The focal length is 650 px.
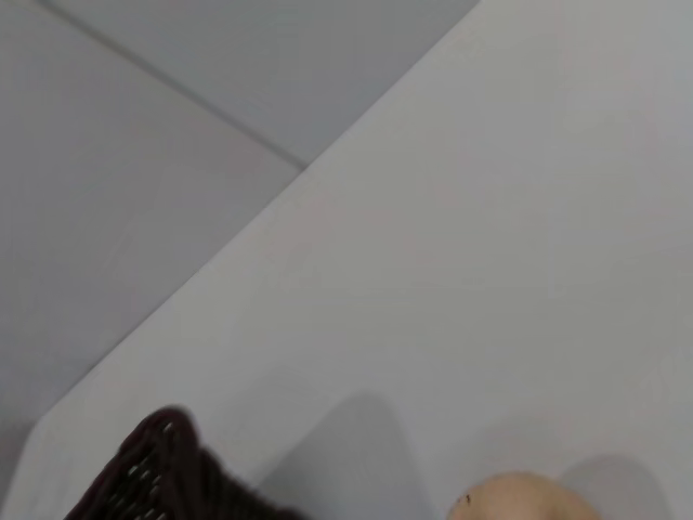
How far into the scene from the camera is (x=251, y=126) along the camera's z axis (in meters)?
0.52

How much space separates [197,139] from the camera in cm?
52.7

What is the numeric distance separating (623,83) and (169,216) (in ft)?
1.34

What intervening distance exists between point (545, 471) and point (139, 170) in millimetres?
422

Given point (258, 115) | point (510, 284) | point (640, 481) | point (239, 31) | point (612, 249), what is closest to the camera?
point (640, 481)

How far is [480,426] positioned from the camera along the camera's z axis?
11.10 inches

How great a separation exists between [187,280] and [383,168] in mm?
289

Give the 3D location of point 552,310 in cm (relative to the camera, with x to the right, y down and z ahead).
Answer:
(8.5, 2.1, 28.0)

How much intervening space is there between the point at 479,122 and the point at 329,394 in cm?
18.1

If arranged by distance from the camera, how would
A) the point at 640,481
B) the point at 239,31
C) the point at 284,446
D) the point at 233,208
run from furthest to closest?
the point at 233,208 → the point at 239,31 → the point at 284,446 → the point at 640,481

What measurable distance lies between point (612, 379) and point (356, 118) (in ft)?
1.07

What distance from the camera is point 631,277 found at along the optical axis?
258 mm

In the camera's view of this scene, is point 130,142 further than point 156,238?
No

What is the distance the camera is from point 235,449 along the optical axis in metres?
0.43

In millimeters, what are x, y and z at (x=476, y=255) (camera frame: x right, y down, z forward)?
(63, -3, 334)

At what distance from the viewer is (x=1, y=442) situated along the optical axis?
2.942ft

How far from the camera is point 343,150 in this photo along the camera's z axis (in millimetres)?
513

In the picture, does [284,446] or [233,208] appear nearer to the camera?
[284,446]

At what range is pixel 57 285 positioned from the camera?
0.66 metres

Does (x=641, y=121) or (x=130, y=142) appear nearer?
(x=641, y=121)

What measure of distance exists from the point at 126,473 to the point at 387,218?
0.21 meters

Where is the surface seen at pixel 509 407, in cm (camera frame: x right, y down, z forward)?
(6.5, 6.1, 27.5)

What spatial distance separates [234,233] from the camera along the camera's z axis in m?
0.61
